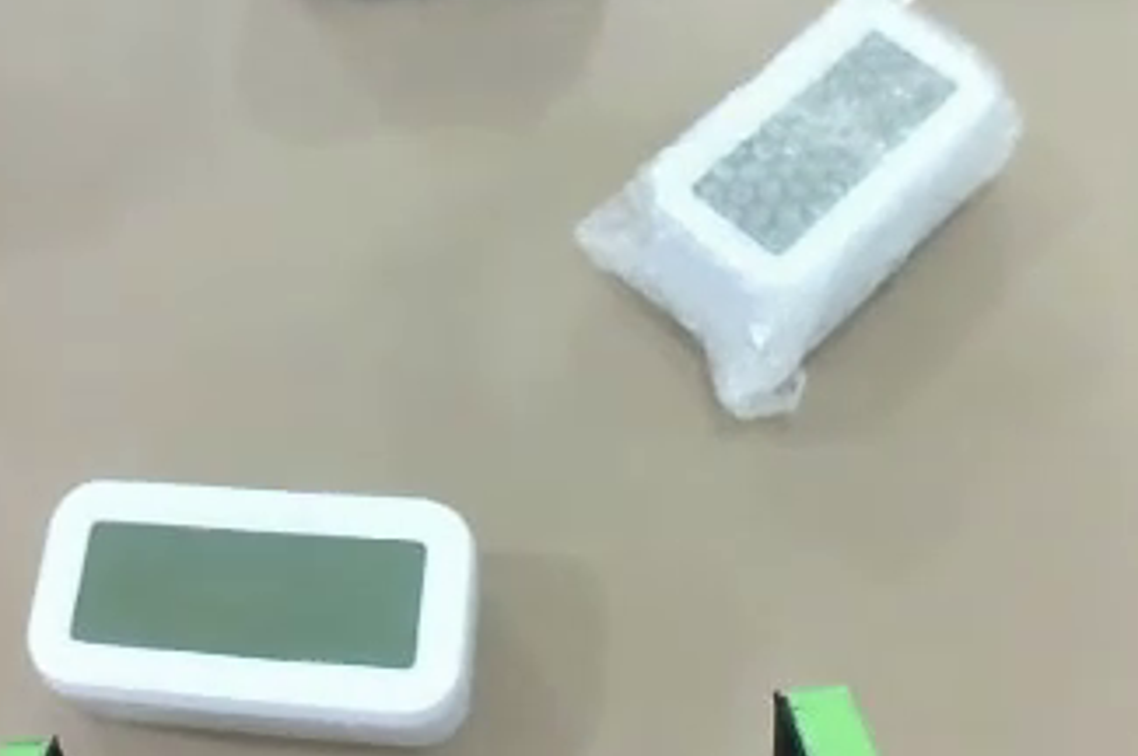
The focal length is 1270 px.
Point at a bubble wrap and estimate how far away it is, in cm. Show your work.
Pixel: (807, 187)
Edge pixels: (731, 96), (891, 273)
Size in pixels = √((891 − 731)² + (273 − 96)²) = 239 px
True size ≈ 8.5 cm
Depth = focal length × true size ÷ size in pixels = 1270 × 8.5 ÷ 239 = 45.2 cm
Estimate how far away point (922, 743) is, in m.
0.38
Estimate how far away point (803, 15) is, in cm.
52.8
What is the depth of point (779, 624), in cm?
40.6
